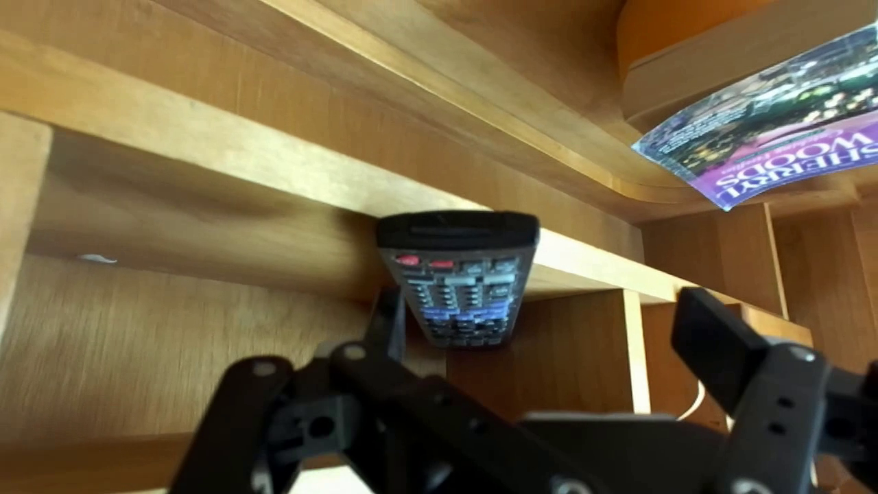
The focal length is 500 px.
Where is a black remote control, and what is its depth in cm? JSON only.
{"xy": [455, 252], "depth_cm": 13.8}
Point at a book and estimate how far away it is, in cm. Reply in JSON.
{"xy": [782, 129], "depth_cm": 27.5}
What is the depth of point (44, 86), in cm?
10.7
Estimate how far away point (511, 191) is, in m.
0.462
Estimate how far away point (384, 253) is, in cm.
14.3
